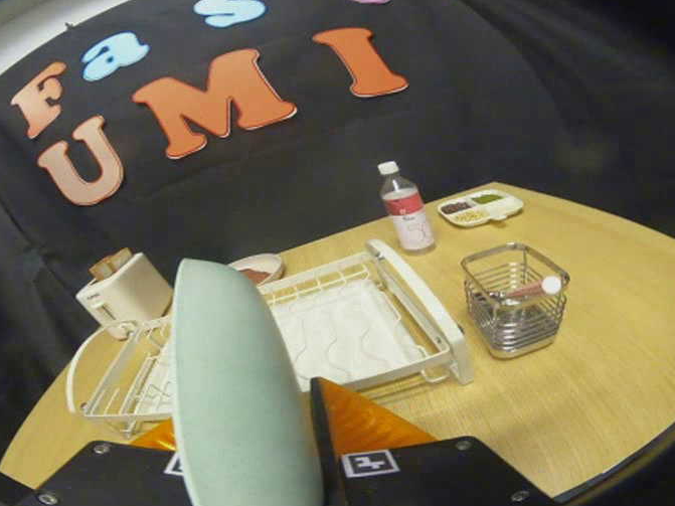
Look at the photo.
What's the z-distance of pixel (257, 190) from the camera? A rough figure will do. 0.75 m.
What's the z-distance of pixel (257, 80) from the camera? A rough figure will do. 0.64 m.
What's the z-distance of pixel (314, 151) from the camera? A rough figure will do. 0.73 m.
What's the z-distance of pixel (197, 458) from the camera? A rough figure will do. 0.05 m.
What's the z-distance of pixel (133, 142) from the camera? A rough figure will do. 0.65 m.
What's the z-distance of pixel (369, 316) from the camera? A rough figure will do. 0.42 m.
